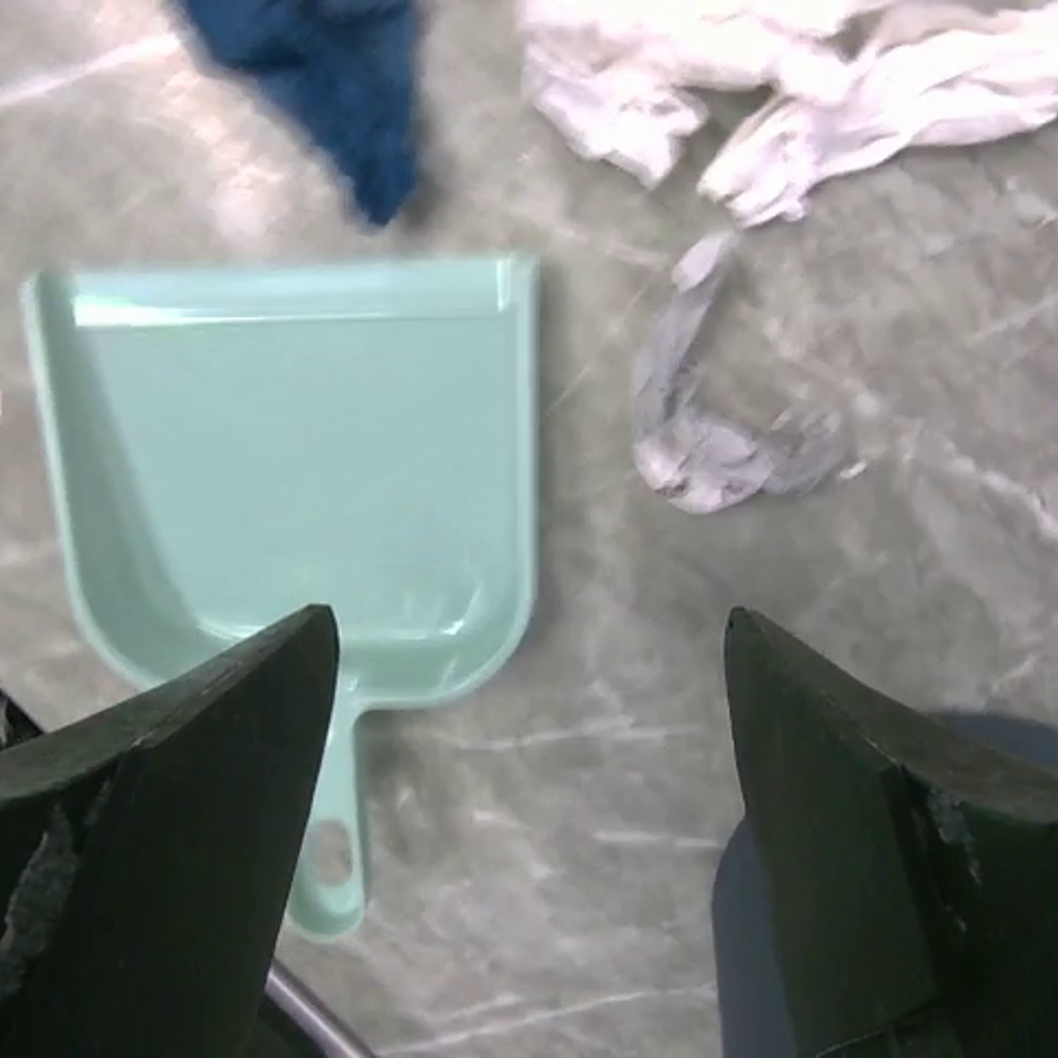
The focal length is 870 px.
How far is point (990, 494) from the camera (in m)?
0.26
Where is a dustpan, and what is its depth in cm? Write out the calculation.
Position in the image: (272, 439)
Edges: (75, 610), (531, 593)
Apparent size = √((531 − 75)² + (610 − 593)²) = 456 px
Actual size ≈ 14.5 cm
Distance = focal length × actual size / apparent size = 870 × 14.5 / 456 = 27.7 cm
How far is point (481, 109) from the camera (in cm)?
22.9
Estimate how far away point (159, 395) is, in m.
0.26
